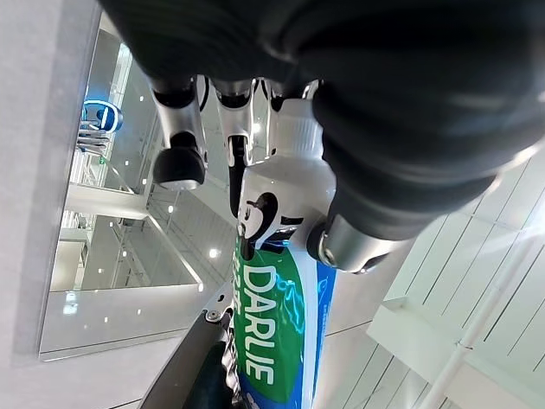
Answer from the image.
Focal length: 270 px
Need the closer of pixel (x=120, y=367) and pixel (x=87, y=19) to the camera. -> pixel (x=87, y=19)
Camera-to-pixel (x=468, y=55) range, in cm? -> 4.3 cm
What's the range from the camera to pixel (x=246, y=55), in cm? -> 6.6 cm
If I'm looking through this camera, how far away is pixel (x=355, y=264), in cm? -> 9.4 cm
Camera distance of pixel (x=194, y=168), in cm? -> 12.7 cm
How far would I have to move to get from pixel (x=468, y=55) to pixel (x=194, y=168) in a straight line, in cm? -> 10.7 cm
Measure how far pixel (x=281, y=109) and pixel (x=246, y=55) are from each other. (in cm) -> 3.1 cm
